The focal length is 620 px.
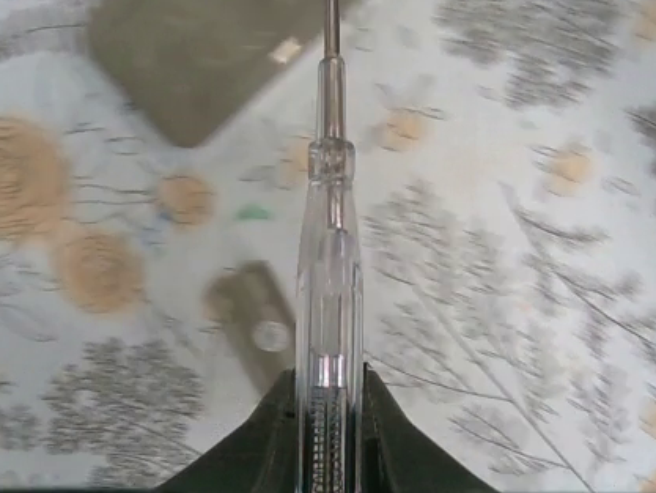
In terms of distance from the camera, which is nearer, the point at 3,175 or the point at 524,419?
the point at 3,175

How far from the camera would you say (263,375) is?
221 millimetres

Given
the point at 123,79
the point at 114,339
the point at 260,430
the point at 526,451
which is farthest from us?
the point at 526,451

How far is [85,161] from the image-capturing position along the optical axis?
0.21 meters

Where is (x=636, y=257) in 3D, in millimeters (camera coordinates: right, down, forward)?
(115, 4, 229)

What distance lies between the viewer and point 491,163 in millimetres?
219

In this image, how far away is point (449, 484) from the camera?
7.8cm

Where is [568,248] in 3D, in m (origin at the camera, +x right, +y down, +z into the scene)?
(0.088, 0.001, 0.226)

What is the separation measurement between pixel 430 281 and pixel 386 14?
0.297 feet

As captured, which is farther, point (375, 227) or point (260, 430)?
point (375, 227)

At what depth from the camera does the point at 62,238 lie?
0.21 m

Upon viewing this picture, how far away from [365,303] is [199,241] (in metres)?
0.06

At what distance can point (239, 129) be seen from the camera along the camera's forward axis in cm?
21.0

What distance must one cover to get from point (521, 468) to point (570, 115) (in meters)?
0.14

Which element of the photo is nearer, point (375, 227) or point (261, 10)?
point (261, 10)

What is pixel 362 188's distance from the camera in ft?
0.71

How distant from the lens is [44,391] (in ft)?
0.71

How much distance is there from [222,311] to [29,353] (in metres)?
0.07

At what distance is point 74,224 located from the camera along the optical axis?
20.9cm

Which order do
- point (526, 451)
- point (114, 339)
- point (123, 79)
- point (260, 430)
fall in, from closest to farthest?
point (260, 430), point (123, 79), point (114, 339), point (526, 451)

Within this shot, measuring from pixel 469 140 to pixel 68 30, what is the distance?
135 mm

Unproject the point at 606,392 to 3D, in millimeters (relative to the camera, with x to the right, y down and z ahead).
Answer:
(109, 57, 236)

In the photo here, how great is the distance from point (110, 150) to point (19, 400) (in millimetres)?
95
